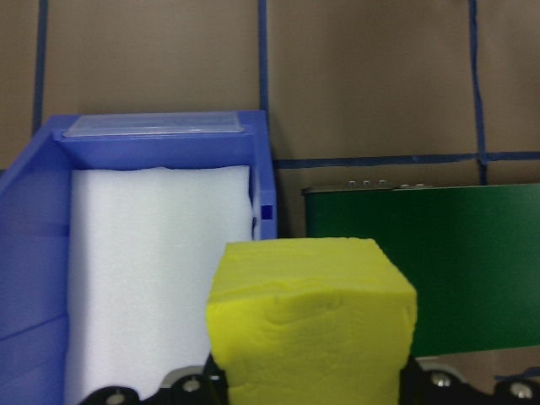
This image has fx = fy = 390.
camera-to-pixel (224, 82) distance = 42.3 cm.
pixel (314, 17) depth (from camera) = 43.7 cm.
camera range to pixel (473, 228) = 35.3 cm.
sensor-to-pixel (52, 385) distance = 33.2 cm.
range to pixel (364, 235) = 34.6 cm.
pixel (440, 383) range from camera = 10.9 cm.
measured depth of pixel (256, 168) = 30.2 cm.
